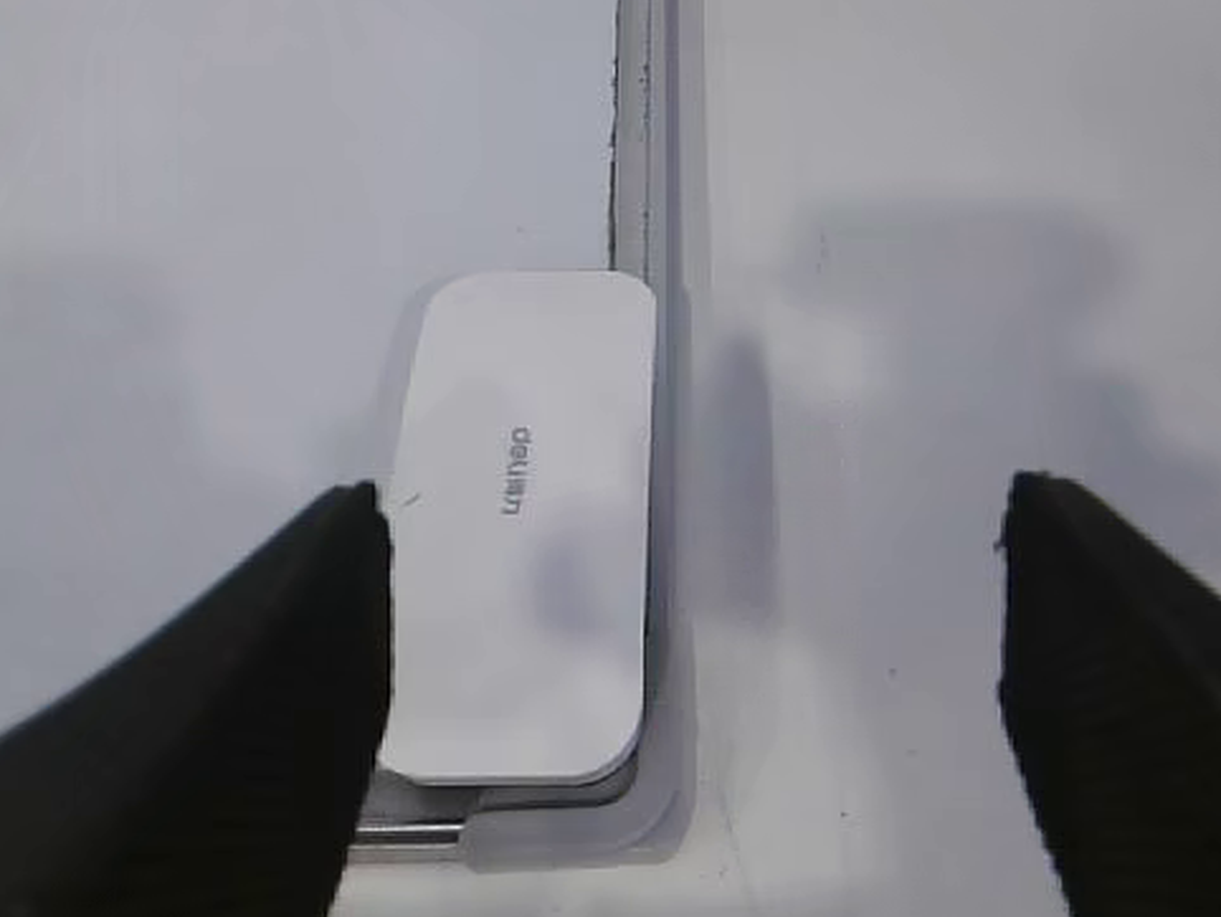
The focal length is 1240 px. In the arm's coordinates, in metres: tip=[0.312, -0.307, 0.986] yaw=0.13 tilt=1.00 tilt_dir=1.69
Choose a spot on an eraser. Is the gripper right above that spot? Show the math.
Eraser: at (520, 528)
Spot straight below the gripper: (667, 870)
Offset right in the image: about -0.034 m
Offset up in the image: about 0.066 m
Image right, in the arm's axes = (cos(yaw), sin(yaw)) = (cos(0.13), sin(0.13)) = (0.992, 0.130)
Image up, in the arm's axes = (-sin(yaw), cos(yaw)) = (-0.130, 0.992)
Move = offset right * image right + offset up * image up = -0.034 * (0.992, 0.130) + 0.066 * (-0.130, 0.992) = (-0.042, 0.061) m
Goal = tip + move = (0.312, -0.307) + (-0.042, 0.061) = (0.270, -0.246) m
Length of the move = sqrt((-0.042)^2 + 0.061^2) = 0.074 m
Lined up (within 0.02 m)? 0.074 >= 0.02, so no
